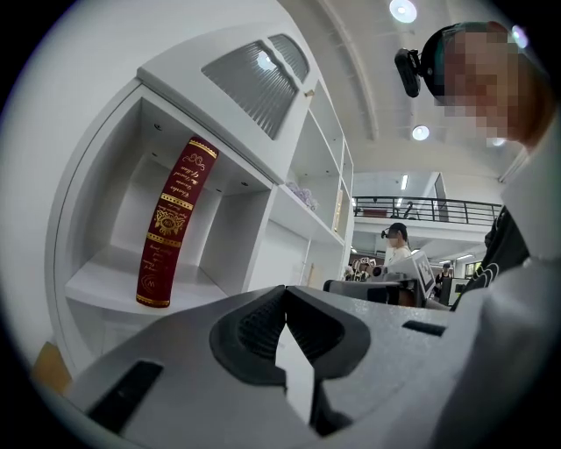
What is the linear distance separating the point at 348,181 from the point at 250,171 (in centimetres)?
88.2

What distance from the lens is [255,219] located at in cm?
25.4

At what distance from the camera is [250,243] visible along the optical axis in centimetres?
24.1

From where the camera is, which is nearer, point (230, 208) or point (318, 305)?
point (318, 305)

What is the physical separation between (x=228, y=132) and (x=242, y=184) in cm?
11.9

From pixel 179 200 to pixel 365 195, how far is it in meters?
5.129

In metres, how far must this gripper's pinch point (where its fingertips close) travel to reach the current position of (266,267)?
0.531

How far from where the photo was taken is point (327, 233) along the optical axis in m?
0.572

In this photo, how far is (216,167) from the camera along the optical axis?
0.221 meters

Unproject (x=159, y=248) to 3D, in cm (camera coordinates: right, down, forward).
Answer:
(-13.8, 2.8, 11.7)

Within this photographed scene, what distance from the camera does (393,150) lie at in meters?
2.862

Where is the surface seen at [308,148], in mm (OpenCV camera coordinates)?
(112, -325, 522)

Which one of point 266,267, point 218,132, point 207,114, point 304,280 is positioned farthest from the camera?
point 304,280

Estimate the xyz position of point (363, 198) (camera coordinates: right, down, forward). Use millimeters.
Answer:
(2850, -883, 4187)

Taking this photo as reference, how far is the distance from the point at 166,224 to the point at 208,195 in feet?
0.895

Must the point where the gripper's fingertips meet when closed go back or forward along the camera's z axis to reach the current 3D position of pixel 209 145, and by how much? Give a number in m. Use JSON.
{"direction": "forward", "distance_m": 0.043}

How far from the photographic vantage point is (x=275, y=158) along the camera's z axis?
0.235 metres

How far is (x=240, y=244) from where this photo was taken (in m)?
0.255

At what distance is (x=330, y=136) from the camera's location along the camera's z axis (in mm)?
711

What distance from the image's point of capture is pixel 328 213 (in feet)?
1.960

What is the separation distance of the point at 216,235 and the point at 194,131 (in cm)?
24.8

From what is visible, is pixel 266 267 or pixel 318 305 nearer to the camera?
pixel 318 305

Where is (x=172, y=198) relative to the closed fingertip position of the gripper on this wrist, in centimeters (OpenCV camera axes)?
(-13.4, -8.2, 1.5)

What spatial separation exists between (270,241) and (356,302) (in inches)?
22.17

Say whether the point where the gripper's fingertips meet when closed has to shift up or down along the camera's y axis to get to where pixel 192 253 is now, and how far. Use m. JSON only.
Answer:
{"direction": "down", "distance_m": 0.036}

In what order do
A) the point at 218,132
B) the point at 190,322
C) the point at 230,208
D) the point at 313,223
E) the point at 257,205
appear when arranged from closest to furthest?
the point at 190,322 < the point at 218,132 < the point at 257,205 < the point at 230,208 < the point at 313,223

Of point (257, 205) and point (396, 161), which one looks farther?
point (396, 161)
